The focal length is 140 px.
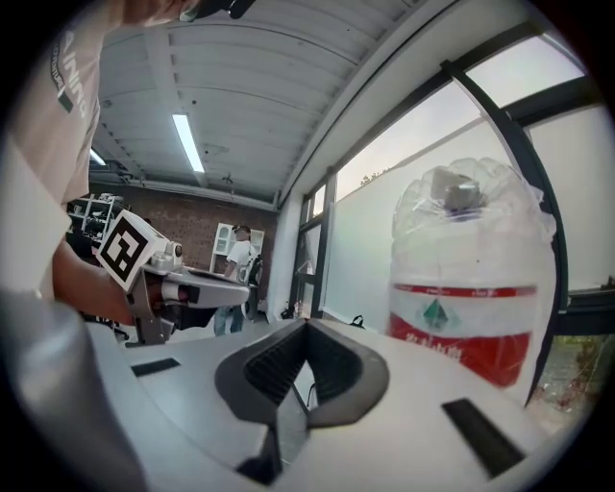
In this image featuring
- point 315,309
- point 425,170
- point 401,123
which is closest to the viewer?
point 425,170

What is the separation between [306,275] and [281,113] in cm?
210.5

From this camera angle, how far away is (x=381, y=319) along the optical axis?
864mm

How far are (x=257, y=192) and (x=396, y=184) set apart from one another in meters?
3.144

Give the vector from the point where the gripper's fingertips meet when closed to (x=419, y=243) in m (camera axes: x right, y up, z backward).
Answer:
(0.135, 0.056, -0.038)

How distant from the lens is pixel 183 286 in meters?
0.138

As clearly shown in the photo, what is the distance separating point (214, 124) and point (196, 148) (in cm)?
40.3

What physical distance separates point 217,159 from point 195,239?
69.82 inches

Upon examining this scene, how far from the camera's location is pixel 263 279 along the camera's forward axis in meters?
3.234

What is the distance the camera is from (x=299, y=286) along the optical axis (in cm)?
236.3

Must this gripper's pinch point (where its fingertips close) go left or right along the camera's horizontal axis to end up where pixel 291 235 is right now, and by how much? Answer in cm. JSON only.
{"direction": "left", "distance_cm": 30.9}

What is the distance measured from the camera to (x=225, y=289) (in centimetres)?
16.5

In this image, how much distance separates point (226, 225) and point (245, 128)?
6.531 ft

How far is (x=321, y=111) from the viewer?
1.301 metres

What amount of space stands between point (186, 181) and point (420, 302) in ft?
14.043

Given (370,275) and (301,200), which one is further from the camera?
(301,200)

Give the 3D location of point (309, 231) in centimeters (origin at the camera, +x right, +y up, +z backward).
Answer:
(0.4, 25.2, -238.9)

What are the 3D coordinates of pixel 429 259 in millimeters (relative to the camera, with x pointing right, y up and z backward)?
(127, -15, -129)

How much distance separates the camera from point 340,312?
50.94 inches

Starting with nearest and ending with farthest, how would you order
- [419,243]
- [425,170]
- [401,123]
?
[419,243]
[425,170]
[401,123]

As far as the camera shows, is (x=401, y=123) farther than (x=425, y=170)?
Yes

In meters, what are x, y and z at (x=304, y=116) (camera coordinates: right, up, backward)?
(-0.065, 1.533, -1.374)

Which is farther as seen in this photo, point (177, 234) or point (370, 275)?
point (177, 234)

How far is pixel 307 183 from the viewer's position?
230.9 cm

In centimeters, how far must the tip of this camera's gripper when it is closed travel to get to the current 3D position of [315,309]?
158.5

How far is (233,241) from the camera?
2.859 metres

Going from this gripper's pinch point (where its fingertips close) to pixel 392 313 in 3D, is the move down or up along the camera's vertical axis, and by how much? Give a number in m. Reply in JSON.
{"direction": "down", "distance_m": 0.043}
